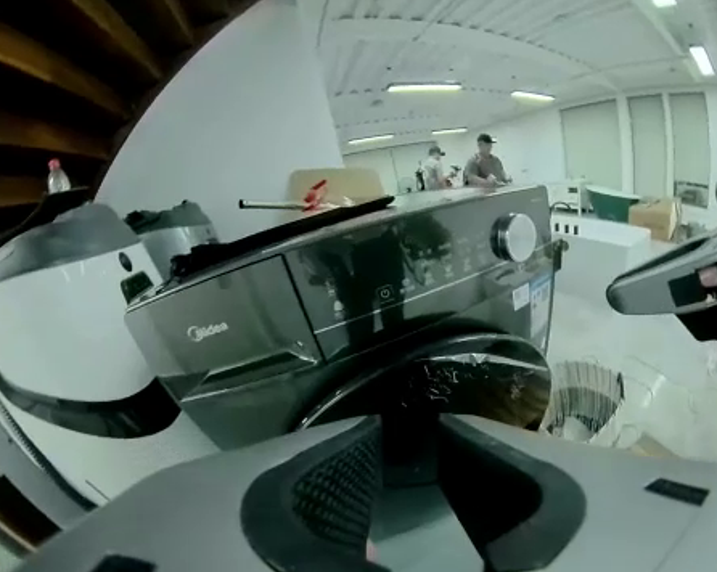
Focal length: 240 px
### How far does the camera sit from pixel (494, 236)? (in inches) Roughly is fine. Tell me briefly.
The distance from the camera to pixel (494, 236) is 11 in.

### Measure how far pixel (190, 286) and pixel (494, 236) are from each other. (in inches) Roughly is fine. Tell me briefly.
The 3D distance between pixel (190, 286) and pixel (494, 236) comes to 14 in.

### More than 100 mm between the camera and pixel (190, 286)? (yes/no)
yes

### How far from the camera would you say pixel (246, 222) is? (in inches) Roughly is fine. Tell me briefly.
The camera sees pixel (246, 222) at a depth of 69 in.

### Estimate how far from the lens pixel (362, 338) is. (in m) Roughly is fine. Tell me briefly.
In this image, the depth of pixel (362, 338) is roughly 0.28 m.

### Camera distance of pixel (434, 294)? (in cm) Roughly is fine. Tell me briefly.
From the lens, pixel (434, 294) is about 28 cm away.

